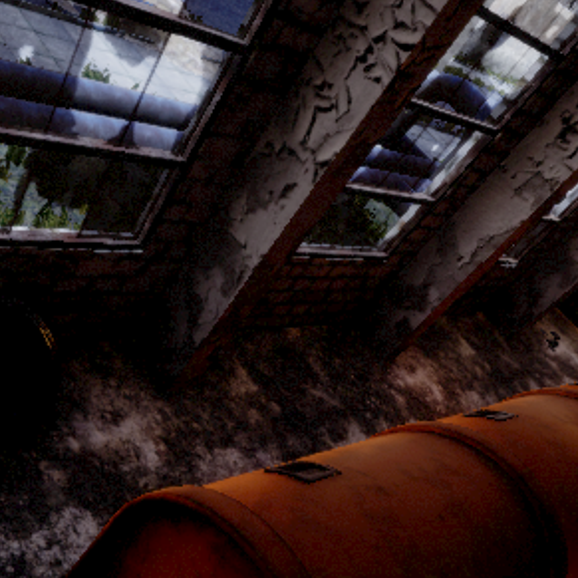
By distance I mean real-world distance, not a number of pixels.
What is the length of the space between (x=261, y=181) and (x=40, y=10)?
11019 millimetres

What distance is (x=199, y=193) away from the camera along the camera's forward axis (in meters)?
6.27

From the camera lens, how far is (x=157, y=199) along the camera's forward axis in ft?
20.1

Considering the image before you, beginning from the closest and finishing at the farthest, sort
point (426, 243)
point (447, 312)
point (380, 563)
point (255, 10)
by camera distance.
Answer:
point (380, 563)
point (255, 10)
point (426, 243)
point (447, 312)

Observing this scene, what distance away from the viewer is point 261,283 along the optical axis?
654cm

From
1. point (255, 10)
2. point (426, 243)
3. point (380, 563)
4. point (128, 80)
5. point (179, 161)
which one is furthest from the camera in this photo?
point (128, 80)

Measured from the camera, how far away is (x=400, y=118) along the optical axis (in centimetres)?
1729

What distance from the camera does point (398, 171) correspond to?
1688cm

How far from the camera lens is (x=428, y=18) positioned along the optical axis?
5247 mm

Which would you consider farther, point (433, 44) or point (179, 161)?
point (179, 161)

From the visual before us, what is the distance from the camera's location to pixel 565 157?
29.9 ft

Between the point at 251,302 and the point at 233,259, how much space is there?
0.54 meters

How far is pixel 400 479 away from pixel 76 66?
11834 millimetres

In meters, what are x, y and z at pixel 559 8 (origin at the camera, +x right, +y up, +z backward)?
(17.61, 18.45, -51.73)

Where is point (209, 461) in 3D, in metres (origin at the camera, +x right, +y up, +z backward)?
(-0.87, -1.90, -6.72)

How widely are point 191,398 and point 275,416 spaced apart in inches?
48.2

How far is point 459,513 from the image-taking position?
15.5 ft

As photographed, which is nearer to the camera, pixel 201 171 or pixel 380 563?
pixel 380 563

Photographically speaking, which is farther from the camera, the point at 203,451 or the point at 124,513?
the point at 203,451

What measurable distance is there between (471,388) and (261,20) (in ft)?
27.0

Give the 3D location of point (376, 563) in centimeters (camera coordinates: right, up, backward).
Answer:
(52, -168, -382)

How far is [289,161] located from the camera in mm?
6032

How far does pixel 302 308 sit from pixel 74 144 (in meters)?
5.05
